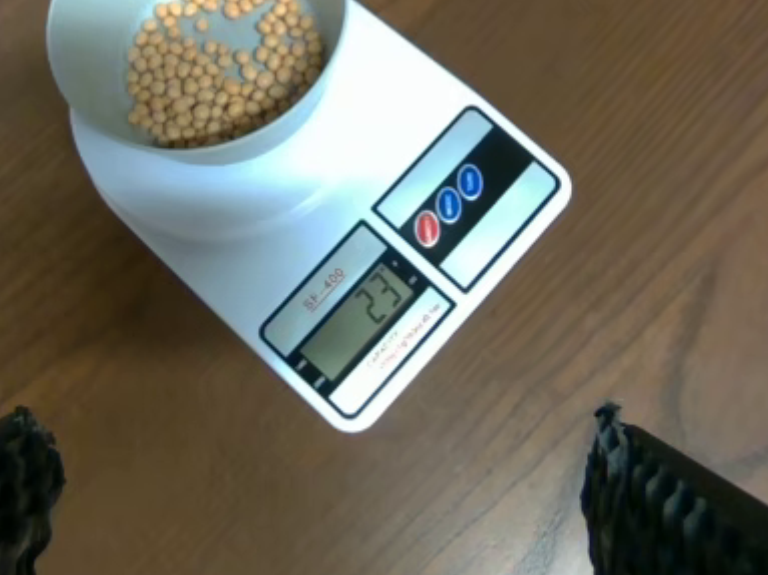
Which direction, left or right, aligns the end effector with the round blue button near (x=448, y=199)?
right
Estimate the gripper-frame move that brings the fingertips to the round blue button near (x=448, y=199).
2.1 in to the right / 1.7 in down / 7.7 in forward
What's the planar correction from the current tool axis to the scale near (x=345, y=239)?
0.3 in to the right / 2.3 in down
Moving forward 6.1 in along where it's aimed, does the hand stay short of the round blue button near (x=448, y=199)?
yes
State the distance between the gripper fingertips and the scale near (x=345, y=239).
approx. 7.6 in
